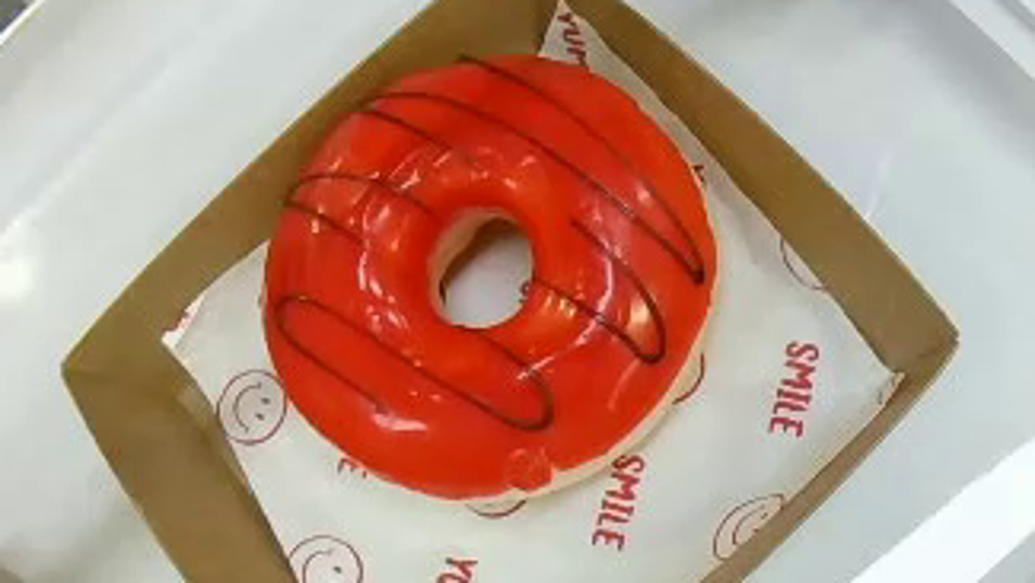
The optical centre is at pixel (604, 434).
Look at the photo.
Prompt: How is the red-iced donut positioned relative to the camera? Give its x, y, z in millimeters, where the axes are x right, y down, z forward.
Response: (-30, -5, 218)

